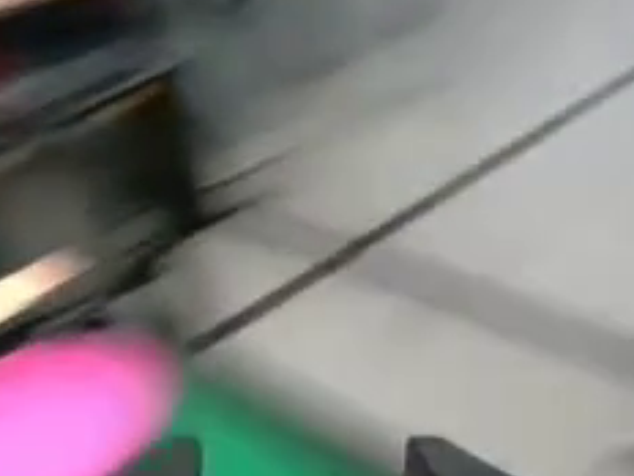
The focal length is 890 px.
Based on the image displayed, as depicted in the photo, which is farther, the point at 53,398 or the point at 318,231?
the point at 318,231

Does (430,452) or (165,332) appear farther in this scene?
(165,332)

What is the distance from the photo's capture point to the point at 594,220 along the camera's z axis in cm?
238.5

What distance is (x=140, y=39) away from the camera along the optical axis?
135.59 inches

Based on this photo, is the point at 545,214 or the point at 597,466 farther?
the point at 545,214

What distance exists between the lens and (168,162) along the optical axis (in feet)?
8.778

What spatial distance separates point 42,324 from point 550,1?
3588mm

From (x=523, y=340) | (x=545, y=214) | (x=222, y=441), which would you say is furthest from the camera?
(x=545, y=214)

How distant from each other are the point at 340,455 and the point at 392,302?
1691 millimetres

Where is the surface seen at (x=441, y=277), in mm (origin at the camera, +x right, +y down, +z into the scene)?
(308, 105, 2292)

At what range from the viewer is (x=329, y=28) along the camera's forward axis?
407.1 cm

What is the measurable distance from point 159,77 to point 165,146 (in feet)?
0.663

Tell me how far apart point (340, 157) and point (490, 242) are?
0.821 m

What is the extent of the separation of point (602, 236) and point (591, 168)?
0.382m

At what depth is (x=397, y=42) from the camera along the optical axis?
3.984 meters

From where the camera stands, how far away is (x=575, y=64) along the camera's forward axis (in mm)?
3318

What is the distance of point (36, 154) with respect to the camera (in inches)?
101.30

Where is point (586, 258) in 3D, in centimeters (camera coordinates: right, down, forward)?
(64.8, 5.5, 223.8)

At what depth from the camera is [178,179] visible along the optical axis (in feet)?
8.900

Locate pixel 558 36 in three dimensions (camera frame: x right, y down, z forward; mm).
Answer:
(917, -765, 3593)

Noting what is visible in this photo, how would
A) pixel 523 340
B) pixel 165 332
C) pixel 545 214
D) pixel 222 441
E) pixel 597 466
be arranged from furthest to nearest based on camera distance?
pixel 545 214 → pixel 523 340 → pixel 597 466 → pixel 165 332 → pixel 222 441

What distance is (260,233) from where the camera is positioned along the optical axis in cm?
269.4

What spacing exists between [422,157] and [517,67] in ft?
2.392
